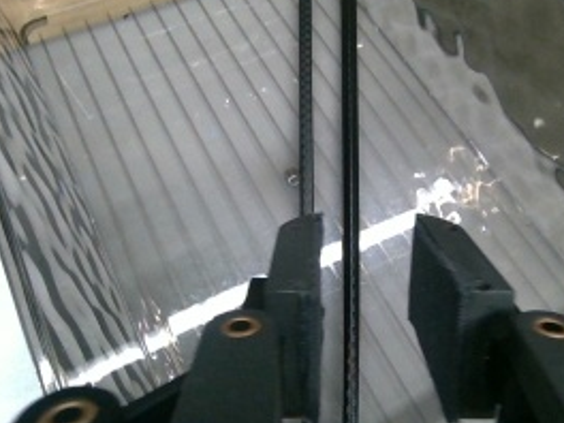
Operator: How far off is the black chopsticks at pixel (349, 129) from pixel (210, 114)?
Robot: 5.9cm
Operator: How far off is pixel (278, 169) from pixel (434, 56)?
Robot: 8.2cm
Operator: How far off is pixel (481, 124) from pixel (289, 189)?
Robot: 8.2cm
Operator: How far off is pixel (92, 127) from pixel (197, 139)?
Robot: 4.3cm
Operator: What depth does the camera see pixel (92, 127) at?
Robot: 19.8cm
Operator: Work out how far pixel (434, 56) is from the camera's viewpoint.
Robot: 19.2cm
